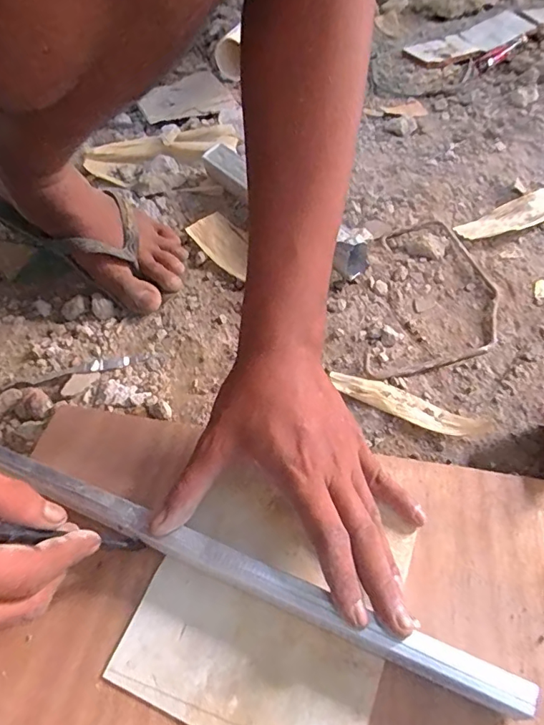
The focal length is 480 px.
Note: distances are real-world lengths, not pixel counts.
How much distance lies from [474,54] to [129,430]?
0.712 m

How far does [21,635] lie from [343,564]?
20.4 centimetres

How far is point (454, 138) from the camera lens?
589 millimetres

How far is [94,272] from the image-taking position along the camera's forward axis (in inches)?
18.91

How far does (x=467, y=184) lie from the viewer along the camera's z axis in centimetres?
54.2

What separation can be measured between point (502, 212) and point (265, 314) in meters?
0.350

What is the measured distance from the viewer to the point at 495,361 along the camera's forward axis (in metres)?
0.407

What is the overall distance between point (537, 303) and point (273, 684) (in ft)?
1.259

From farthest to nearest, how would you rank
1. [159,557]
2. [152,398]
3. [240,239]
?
1. [240,239]
2. [152,398]
3. [159,557]

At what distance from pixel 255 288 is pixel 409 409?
16.5 cm

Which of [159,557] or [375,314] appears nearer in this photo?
[159,557]

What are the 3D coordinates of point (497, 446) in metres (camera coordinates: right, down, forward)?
(0.176, 0.065, 0.366)

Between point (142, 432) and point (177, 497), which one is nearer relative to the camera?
point (177, 497)

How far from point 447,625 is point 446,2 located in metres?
0.931

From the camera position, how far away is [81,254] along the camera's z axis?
0.484 meters

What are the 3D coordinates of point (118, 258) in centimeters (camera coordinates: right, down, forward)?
(-14.9, -10.1, 46.9)

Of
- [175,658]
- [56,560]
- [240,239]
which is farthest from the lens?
[240,239]

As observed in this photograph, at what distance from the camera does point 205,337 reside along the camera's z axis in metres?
0.453

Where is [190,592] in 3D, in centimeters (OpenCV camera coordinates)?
(-5.1, 14.3, 29.4)

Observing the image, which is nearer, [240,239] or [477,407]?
[477,407]

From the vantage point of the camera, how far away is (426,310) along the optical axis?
0.448 metres

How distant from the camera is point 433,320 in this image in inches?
17.35

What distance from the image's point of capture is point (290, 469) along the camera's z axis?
27.0 cm
